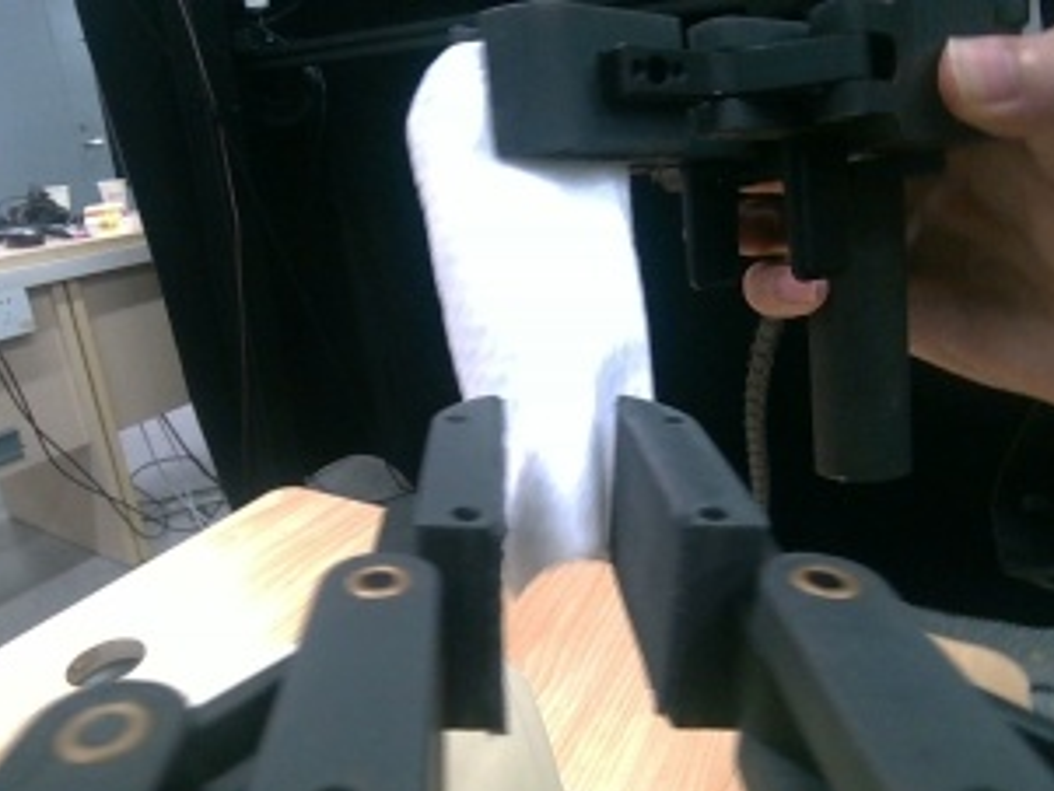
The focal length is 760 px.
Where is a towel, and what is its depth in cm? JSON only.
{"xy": [527, 218], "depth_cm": 11.8}
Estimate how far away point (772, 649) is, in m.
0.066
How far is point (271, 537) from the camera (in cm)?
64.4
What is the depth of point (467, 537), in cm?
7.5
